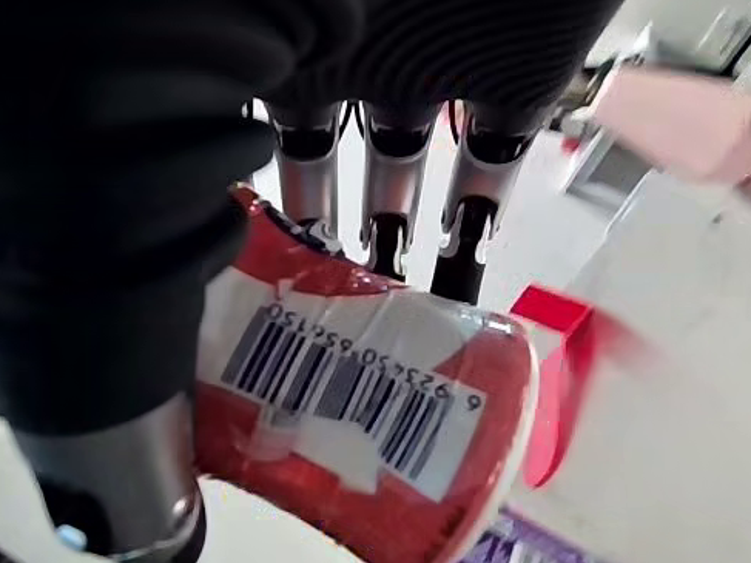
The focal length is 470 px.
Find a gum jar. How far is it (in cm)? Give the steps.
Location: (356, 421)
Edges: (286, 510), (397, 284)
Size in the image = √((397 - 286)² + (510 - 284)²) = 252 px
Actual size ≈ 5.3 cm
Depth = focal length × actual size / size in the image = 470 × 5.3 / 252 = 9.9 cm
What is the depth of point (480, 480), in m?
0.087
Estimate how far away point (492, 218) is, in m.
0.141
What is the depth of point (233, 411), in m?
0.097
